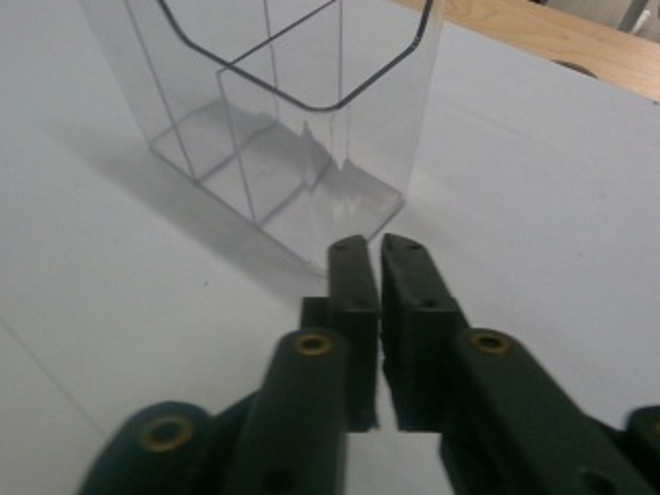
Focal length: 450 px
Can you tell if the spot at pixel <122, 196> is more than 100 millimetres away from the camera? Yes.
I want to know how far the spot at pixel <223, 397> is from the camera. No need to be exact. Roughly 162 millimetres.
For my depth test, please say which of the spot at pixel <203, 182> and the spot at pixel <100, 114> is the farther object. The spot at pixel <100, 114>.
